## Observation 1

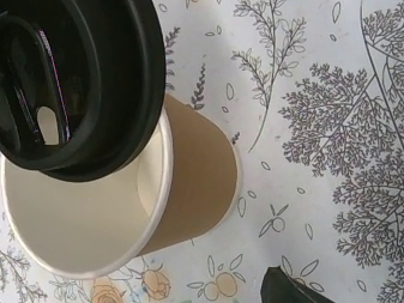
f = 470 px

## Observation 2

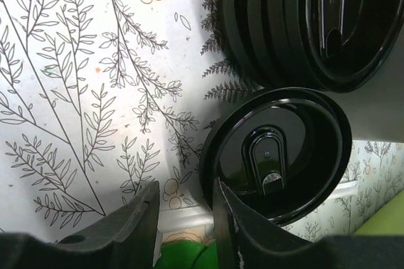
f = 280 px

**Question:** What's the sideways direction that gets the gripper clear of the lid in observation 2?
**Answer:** left

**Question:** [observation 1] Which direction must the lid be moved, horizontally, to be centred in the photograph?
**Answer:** right

